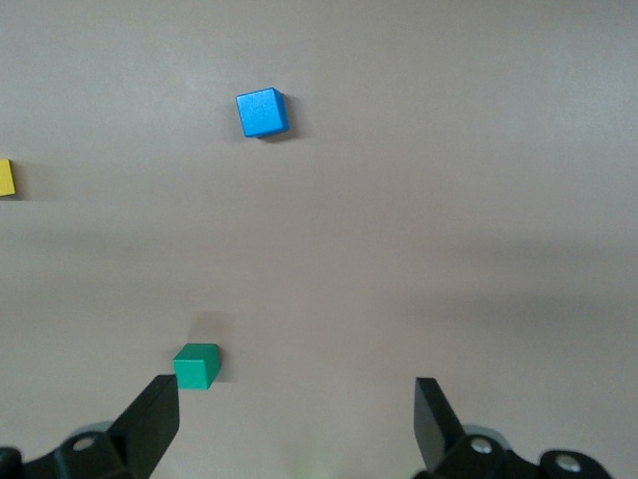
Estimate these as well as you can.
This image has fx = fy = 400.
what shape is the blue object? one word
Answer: cube
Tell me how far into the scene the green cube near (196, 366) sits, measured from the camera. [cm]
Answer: 57.9
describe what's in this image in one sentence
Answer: Three small colored blocks (blue, yellow and green) sit on a plain greyish-beige surface, with two black gripper fingers at the bottom and the yellow block cut off at the left edge.
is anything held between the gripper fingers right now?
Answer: no, nothing between them
